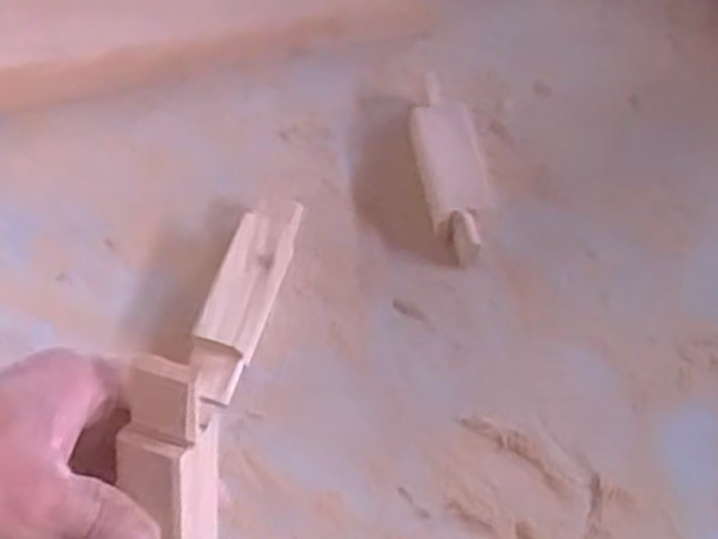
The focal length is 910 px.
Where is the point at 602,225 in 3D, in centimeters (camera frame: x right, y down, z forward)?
(15.4, -2.8, 57.4)

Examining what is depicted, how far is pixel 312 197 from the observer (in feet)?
1.96

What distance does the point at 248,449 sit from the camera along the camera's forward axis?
1.661 ft

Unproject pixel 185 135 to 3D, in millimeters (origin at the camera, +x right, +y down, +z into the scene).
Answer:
(-119, -92, 626)

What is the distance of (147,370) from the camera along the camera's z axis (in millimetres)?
362

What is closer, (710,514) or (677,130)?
(710,514)

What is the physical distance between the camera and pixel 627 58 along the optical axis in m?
0.64

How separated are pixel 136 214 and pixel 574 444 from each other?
312mm

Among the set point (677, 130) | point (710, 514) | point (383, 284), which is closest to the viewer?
point (710, 514)

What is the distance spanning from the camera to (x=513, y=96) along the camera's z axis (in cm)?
62.8

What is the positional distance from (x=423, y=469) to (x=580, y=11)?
1.175 feet

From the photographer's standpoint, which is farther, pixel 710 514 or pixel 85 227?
pixel 85 227

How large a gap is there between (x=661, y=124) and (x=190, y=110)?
0.32m

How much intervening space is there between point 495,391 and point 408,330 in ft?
0.21

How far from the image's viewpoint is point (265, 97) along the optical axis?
0.63 metres

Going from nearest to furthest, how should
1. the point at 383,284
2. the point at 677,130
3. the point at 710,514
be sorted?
1. the point at 710,514
2. the point at 383,284
3. the point at 677,130

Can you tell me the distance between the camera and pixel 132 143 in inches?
24.58

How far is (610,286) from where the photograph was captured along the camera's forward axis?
0.55 metres

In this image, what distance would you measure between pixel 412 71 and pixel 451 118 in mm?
68

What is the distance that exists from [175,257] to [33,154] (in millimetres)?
129

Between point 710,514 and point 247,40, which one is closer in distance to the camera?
point 710,514

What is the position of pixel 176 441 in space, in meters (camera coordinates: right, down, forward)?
(-0.073, 0.069, 0.368)

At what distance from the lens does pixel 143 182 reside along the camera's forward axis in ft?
2.01
